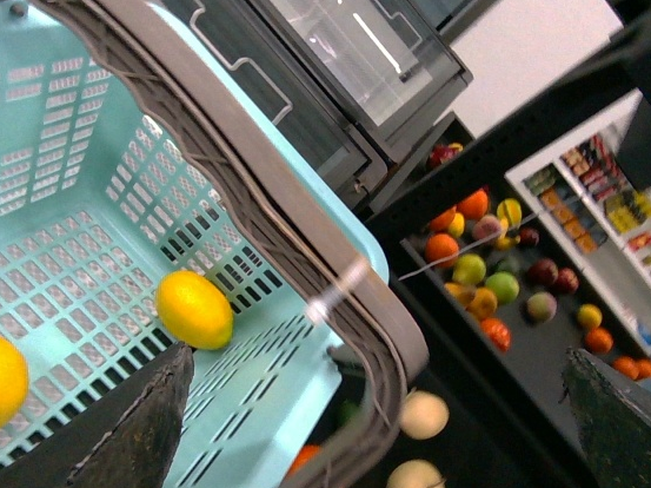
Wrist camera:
[request] Please estimate how far the lemon at pixel column 194, row 309 lies ahead of the gripper tips along its pointing axis. A rough figure will do. Don't use digits.
[reply] twenty-six centimetres
[request] Is the basket at pixel column 66, row 175 less than 17 centimetres from where the fingers end? Answer yes or no.
[reply] no
[request] Does reaching the lemon at pixel column 194, row 309 mean moving the hand left or right?
[reply] left
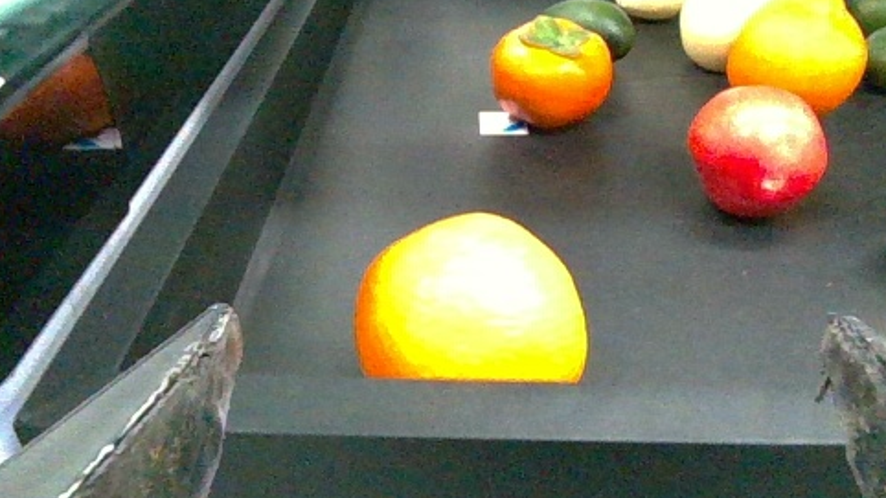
[request] Please estimate how far the golden-orange round fruit at pixel column 469, row 300 lies ahead of the gripper tips along its pointing axis. A rough figure will do. Don't use digits.
[reply] fourteen centimetres
